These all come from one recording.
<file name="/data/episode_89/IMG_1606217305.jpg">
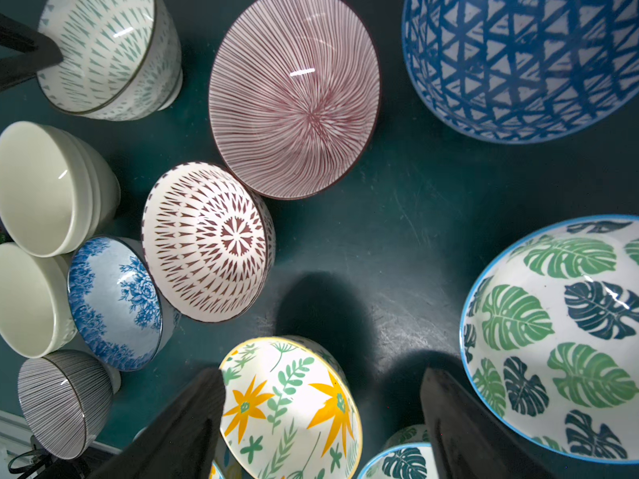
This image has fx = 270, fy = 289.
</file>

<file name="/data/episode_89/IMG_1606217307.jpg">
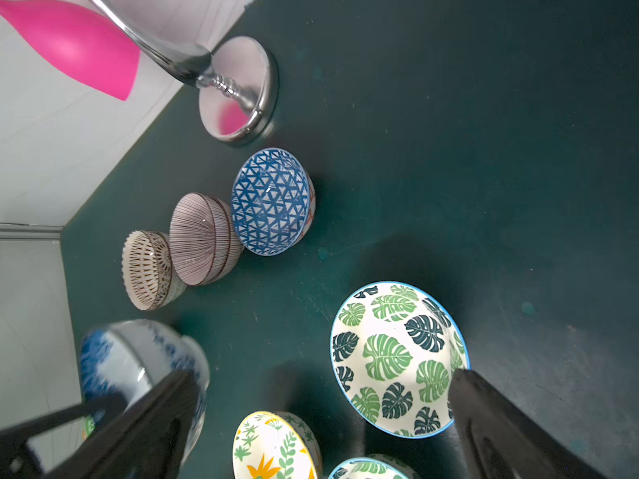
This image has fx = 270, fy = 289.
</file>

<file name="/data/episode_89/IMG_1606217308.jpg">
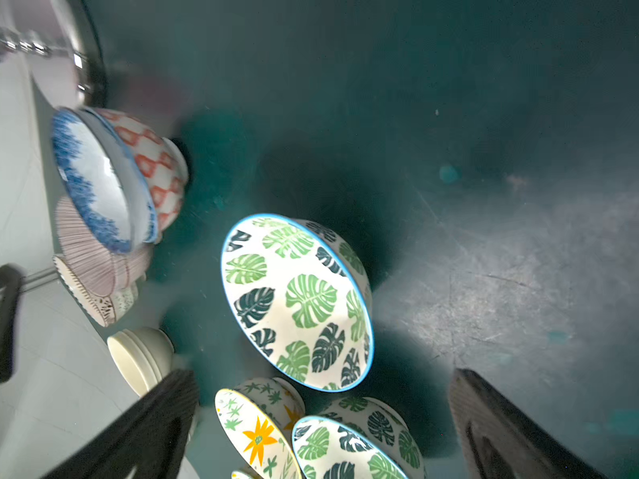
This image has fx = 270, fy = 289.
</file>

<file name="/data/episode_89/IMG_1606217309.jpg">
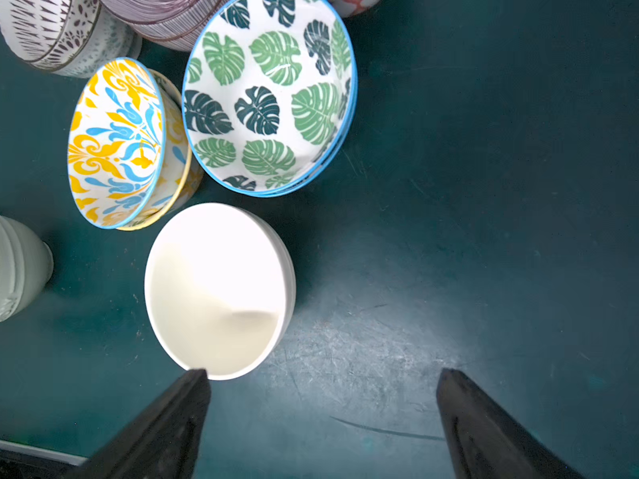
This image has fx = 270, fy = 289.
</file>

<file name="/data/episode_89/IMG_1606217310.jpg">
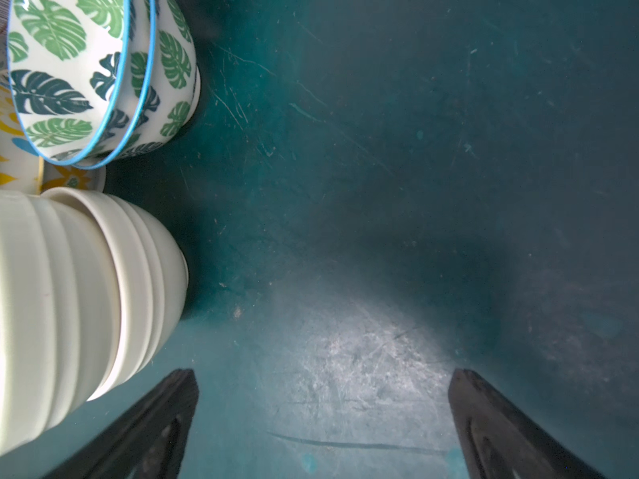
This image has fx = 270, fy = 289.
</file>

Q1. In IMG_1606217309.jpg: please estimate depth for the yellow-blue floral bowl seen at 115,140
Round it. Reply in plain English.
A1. Roughly 0.25 m.

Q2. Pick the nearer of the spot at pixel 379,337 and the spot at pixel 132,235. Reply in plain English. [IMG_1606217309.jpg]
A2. Closer: the spot at pixel 379,337

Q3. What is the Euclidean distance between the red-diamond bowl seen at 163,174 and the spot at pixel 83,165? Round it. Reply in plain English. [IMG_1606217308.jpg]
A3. 0.09 m

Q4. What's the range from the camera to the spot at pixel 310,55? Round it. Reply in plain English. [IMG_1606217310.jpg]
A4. The depth is 0.16 m.

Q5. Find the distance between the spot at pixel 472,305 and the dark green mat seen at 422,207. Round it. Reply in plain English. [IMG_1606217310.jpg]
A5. Best guess: 0.05 m.

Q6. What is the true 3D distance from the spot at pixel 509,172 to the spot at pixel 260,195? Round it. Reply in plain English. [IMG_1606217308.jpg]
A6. Best guess: 0.18 m.

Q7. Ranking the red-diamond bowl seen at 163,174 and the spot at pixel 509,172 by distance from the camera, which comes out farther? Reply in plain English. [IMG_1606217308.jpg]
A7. Looks like the red-diamond bowl seen at 163,174.

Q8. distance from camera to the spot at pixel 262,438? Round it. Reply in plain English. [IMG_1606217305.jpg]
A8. It's roughly 0.24 m from the lens.

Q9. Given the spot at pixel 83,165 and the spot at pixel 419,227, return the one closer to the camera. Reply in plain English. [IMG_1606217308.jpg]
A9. Should be the spot at pixel 419,227.

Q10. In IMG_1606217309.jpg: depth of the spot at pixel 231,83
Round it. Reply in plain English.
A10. The camera is 0.21 m from the spot at pixel 231,83.

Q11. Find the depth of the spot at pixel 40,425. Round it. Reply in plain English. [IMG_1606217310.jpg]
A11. 0.11 m, roughly.

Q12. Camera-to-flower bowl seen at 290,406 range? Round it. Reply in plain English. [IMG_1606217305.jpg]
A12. I'd say 0.25 m.

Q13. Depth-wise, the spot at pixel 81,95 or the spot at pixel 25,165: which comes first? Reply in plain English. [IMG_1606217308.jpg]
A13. The spot at pixel 81,95 is in front.

